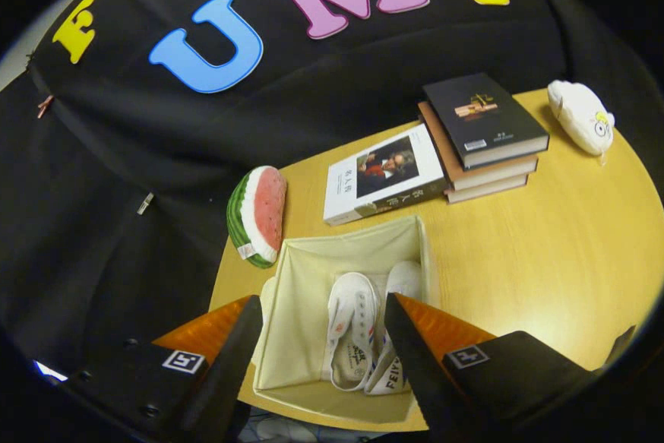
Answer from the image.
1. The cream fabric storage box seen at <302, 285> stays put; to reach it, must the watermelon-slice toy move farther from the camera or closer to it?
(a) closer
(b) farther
(a) closer
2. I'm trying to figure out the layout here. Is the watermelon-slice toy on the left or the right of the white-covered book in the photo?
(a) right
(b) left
(b) left
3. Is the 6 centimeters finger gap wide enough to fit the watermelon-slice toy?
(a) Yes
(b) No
(b) No
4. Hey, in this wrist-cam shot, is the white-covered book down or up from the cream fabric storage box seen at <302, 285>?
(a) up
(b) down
(a) up
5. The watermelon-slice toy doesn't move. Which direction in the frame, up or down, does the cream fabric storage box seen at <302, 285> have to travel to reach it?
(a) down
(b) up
(b) up
